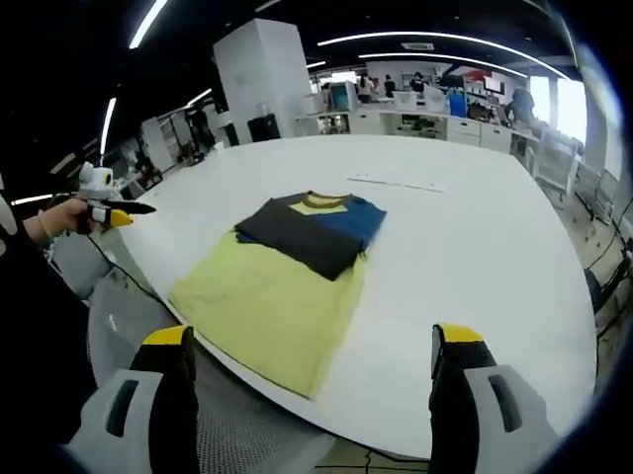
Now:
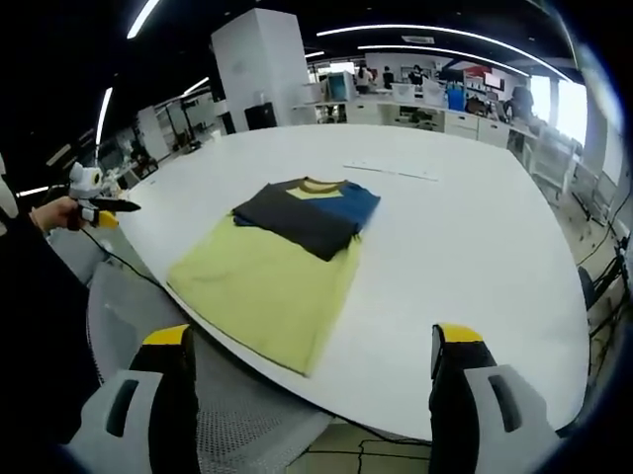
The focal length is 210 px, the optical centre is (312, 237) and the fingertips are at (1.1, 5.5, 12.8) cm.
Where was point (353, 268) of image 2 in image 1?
[359, 287]
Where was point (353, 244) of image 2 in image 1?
[359, 262]
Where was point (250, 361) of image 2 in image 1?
[252, 383]
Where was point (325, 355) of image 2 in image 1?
[329, 376]
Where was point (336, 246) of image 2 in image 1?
[341, 264]
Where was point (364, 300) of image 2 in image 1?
[370, 320]
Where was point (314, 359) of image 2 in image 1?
[317, 381]
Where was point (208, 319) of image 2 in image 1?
[210, 339]
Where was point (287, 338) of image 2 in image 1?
[290, 360]
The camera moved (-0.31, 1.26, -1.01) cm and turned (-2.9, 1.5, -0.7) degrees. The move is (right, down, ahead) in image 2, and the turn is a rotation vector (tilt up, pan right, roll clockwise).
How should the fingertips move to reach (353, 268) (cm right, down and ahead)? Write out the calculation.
Same point in image 1: (359, 287)
Lens distortion: small
Without the rotation = (359, 287) rotated by (2.9, -1.5, 0.7) degrees = (352, 276)
Parallax in y = 276 - 268 = 8 px, too small to triangulate
Estimated depth: about 32.7 cm
Right of the camera: about 6.6 cm
Down from the camera: about 4.8 cm
From the fingertips = (right, down, depth) - fingertips = (6.6, 4.8, 32.7) - (1.1, 5.5, 12.8) = (5.5, -0.7, 19.9) cm
If I closed now, would that point be between the fingertips? no
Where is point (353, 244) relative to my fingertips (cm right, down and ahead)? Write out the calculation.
Same point in image 1: (359, 262)
Lens distortion: small
Without the rotation = (359, 262) rotated by (2.9, -1.5, 0.7) degrees = (353, 252)
Parallax in y = 252 - 244 = 8 px, too small to triangulate
Estimated depth: about 35.7 cm
Right of the camera: about 7.1 cm
Down from the camera: about 1.1 cm
From the fingertips = (right, down, depth) - fingertips = (7.1, 1.1, 35.7) - (1.1, 5.5, 12.8) = (6.0, -4.4, 22.9) cm
If I closed now, would that point be between the fingertips? no
